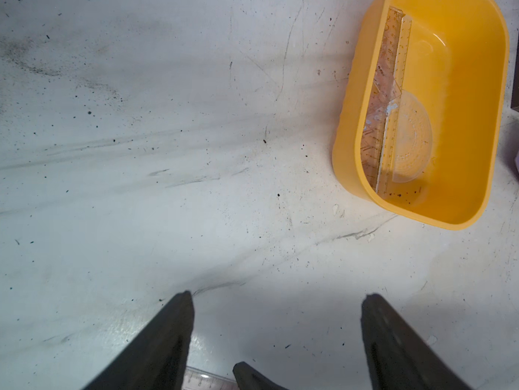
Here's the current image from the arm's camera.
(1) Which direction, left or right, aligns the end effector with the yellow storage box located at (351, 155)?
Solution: The answer is right.
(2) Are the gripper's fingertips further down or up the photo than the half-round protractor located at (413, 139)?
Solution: In the photo, the gripper's fingertips appear further down.
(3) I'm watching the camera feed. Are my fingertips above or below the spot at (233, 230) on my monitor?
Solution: In the image, the fingertips are below the spot at (233, 230).
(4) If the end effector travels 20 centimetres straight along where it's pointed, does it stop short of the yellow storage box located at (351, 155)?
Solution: No.
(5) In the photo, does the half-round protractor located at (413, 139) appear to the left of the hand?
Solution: No.
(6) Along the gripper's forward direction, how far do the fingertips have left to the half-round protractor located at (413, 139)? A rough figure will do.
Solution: 0.23 metres from the fingertips.
